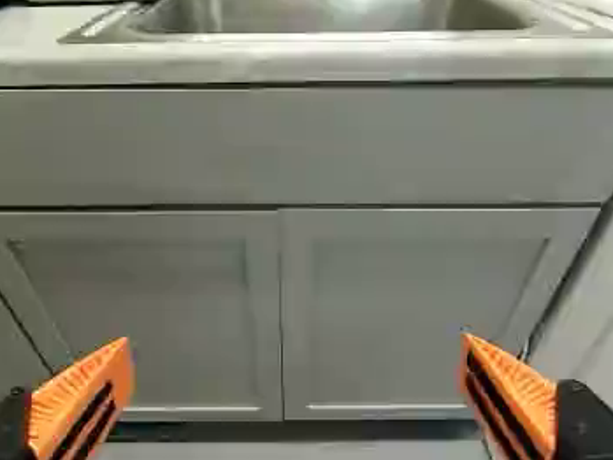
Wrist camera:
From where the picture was taken, the counter located at <241, 67> is about 17.1 inches away.
Seen from the camera, the sink located at <332, 11> lies at a depth of 31.0 inches.
The spot at pixel <162, 50> lies at roughly 16.9 inches from the camera.
The spot at pixel <345, 265> lies at roughly 22.4 inches from the camera.
Comparing the spot at pixel <153, 102> with the spot at pixel <369, 267>, the object at greater depth is the spot at pixel <369, 267>.
distance from the counter located at <241, 67> to the sink located at <332, 11> is roughly 17.3 inches
In this image, the depth of the spot at pixel <28, 429> is roughly 4.3 inches.
